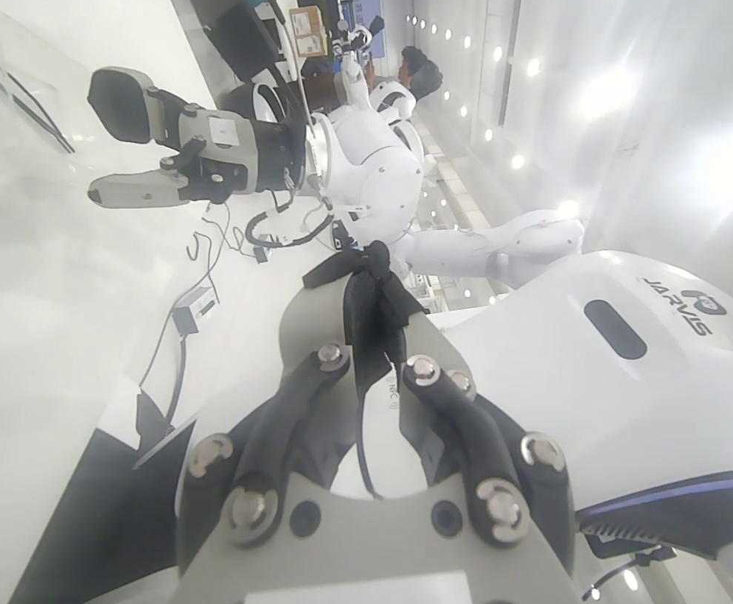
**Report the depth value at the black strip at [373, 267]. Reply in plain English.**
The z-distance from the camera to the black strip at [373, 267] is 0.13 meters.

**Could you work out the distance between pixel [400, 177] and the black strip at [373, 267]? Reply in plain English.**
The direct distance between pixel [400, 177] and the black strip at [373, 267] works out to 0.24 meters.

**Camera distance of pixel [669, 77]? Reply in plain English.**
The camera is separated from pixel [669, 77] by 3.08 meters.

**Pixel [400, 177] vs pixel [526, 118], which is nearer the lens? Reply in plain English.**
Of pixel [526, 118] and pixel [400, 177], the one nearer the lens is pixel [400, 177].

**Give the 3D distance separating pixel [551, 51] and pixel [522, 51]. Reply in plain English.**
As the crow flies, pixel [551, 51] to pixel [522, 51] is 0.59 meters.

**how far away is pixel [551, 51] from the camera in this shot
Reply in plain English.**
The camera sees pixel [551, 51] at a depth of 4.15 meters.

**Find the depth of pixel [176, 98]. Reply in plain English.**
The camera's distance to pixel [176, 98] comes out to 0.27 meters.

